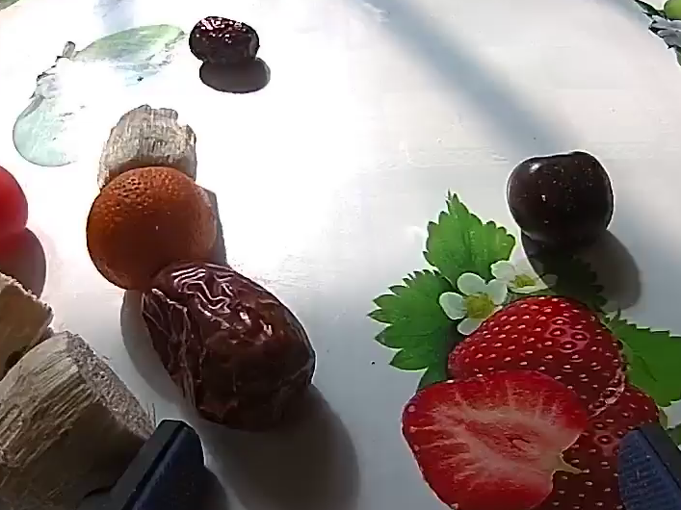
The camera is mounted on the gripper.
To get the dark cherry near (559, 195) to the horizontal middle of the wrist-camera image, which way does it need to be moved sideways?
left
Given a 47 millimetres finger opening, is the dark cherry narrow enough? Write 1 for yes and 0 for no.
1
